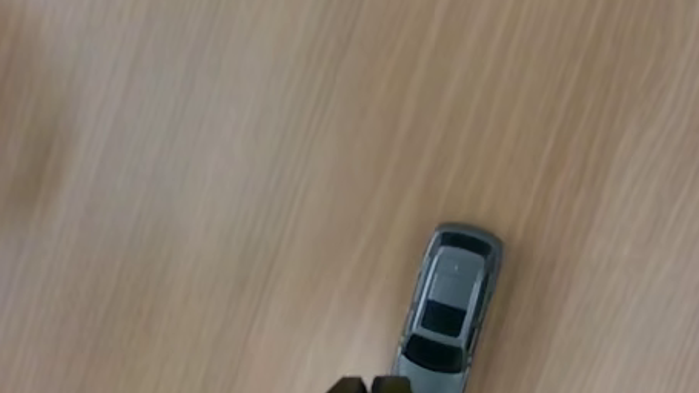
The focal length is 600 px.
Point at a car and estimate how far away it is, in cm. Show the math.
Location: (449, 317)
Opposite edges: (411, 307), (480, 328)
Apparent size = √((480 − 411)² + (328 − 307)²) = 72 px
True size ≈ 2.5 cm
Depth = focal length × true size / apparent size = 600 × 2.5 / 72 = 20.8 cm
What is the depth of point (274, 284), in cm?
22.5
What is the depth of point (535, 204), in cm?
22.1
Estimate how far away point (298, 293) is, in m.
0.23
